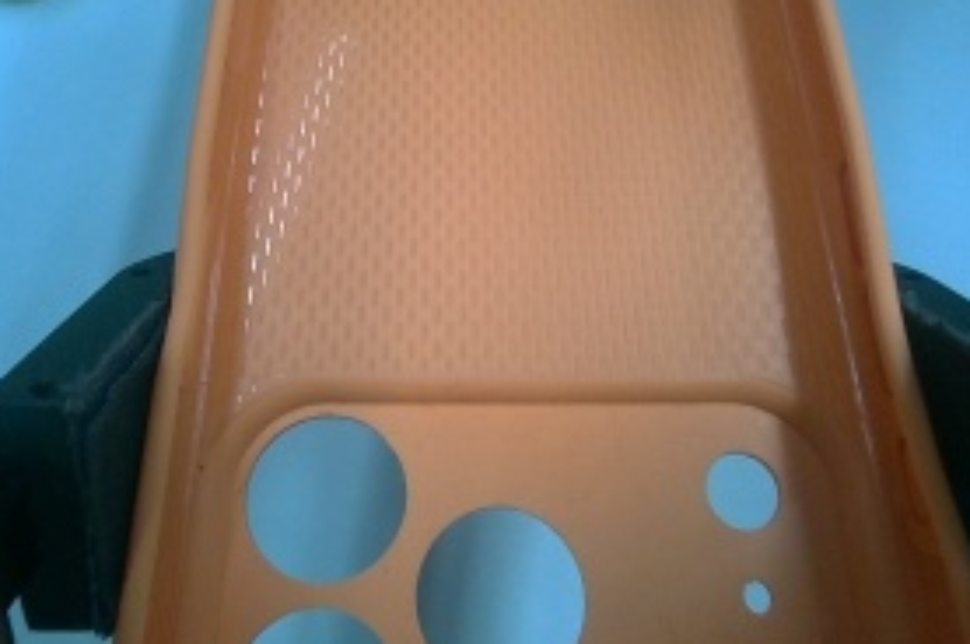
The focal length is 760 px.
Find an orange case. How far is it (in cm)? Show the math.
Pixel: (534, 253)
Opposite edges: (185, 238), (885, 241)
Size in the image = sqrt((885 - 185)**2 + (241 - 238)**2) = 700 px
Physical size ~ 7.8 cm
Depth = focal length * physical size / size in the image = 760 * 7.8 / 700 = 8.5 cm
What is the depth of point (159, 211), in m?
0.174
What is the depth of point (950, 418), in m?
0.075
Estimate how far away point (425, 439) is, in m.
0.083
